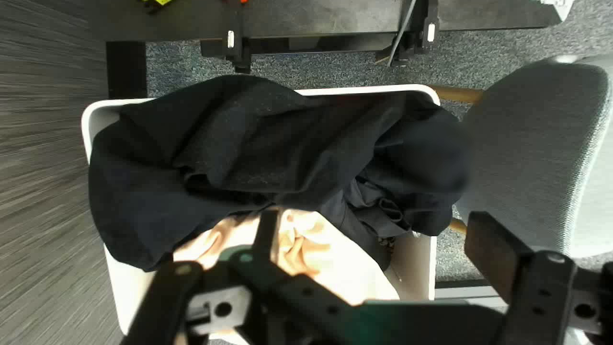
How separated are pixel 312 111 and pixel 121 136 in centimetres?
19.3

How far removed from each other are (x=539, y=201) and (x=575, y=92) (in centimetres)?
16.1

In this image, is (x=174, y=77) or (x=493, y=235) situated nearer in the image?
(x=493, y=235)

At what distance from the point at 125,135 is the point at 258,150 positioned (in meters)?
0.127

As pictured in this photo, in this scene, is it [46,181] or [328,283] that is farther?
[46,181]

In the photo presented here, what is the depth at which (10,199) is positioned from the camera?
59.5 cm

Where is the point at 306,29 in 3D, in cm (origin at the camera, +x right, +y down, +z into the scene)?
(-0.2, -17.9, 43.5)

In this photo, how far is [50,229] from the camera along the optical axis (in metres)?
0.699

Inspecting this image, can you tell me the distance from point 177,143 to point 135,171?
44 mm

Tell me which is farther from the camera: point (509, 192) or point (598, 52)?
point (598, 52)

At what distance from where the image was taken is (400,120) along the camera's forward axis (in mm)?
367

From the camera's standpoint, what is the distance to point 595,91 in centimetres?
46.4

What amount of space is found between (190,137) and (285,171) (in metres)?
0.098

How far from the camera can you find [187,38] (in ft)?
1.410

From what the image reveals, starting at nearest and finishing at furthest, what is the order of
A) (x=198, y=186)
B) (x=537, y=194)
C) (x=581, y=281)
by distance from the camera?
(x=581, y=281) → (x=198, y=186) → (x=537, y=194)

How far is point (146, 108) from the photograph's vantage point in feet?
1.104

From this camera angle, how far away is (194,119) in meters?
0.328

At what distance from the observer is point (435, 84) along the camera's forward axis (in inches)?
47.57

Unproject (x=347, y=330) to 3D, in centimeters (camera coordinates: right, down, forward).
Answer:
(0.8, 3.3, 7.5)

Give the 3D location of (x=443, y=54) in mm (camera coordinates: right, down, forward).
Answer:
(456, -405, 1184)

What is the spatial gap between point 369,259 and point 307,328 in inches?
14.39

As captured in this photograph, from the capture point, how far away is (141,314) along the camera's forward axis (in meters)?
0.089

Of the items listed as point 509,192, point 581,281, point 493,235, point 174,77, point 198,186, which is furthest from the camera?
point 174,77
